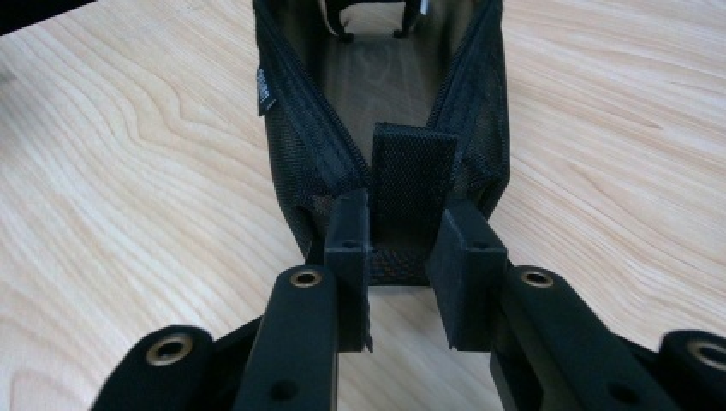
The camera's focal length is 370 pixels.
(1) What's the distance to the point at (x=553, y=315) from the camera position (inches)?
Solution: 2.4
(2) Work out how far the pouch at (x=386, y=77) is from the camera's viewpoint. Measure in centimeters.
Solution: 23.1
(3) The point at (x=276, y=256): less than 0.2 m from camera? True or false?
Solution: true
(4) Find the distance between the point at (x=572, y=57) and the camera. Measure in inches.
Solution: 9.7
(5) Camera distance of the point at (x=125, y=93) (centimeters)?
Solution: 23.7
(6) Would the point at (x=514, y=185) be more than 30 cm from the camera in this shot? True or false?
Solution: false
